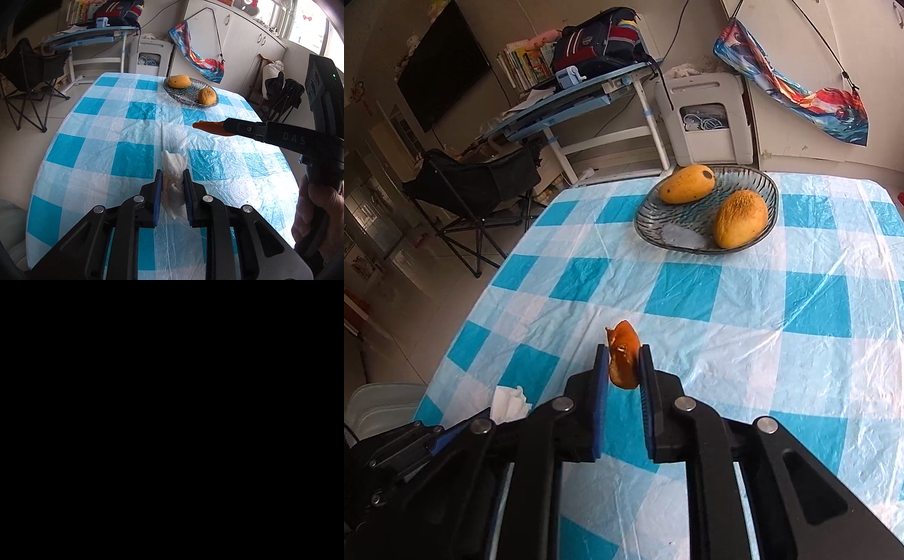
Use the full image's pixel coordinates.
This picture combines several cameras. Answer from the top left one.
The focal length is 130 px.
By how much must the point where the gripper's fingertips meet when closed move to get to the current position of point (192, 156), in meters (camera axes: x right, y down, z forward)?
(0.033, -0.010, 0.069)

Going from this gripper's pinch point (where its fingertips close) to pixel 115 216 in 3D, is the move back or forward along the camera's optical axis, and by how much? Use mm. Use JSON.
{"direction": "back", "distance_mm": 65}

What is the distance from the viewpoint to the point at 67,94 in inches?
36.47

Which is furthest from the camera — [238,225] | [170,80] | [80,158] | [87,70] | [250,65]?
[87,70]

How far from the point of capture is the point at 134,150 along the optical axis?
18.5 centimetres

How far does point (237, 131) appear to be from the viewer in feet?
0.435

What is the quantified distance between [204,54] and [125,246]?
1267mm

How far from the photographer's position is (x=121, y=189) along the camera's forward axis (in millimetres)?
141

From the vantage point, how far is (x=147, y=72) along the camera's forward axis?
1089 mm

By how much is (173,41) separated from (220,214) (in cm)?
122.1

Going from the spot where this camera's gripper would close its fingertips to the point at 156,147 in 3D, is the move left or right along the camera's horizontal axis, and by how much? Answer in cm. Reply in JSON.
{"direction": "left", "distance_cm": 2.2}

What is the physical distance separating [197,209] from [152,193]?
0.031 meters

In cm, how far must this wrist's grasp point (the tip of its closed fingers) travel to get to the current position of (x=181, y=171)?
1.5

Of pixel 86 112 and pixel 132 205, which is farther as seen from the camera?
pixel 86 112

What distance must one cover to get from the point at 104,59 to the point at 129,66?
26.5 centimetres

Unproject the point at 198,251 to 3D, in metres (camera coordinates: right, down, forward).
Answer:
(0.031, 0.123, 0.106)

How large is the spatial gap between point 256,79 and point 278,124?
147.6 cm

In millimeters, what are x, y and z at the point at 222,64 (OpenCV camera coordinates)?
(468, -686, 1004)

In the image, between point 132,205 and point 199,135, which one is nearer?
point 132,205

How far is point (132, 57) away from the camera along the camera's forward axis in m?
0.952

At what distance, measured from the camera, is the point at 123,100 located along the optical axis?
0.259 metres

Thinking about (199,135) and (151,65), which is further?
(151,65)

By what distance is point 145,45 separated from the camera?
0.887 meters

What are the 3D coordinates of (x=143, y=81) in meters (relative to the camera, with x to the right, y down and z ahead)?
(-0.077, -0.160, 0.332)

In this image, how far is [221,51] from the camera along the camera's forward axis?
3.111 feet

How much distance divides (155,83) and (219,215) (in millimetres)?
347

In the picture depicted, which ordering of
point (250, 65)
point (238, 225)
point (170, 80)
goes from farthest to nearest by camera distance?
1. point (250, 65)
2. point (170, 80)
3. point (238, 225)
